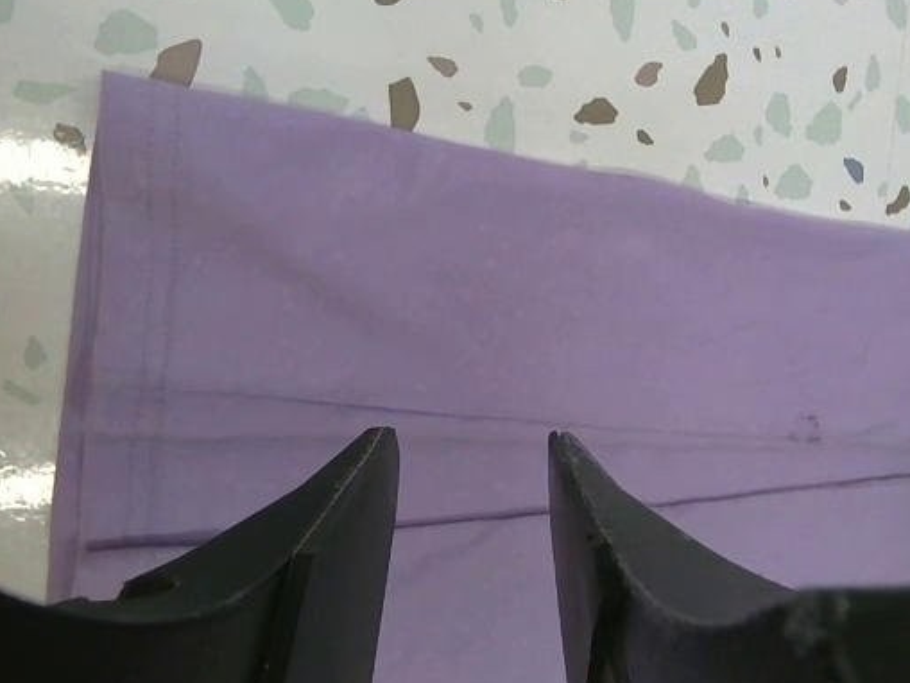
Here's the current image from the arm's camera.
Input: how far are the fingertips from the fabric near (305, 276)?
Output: approx. 11.8cm
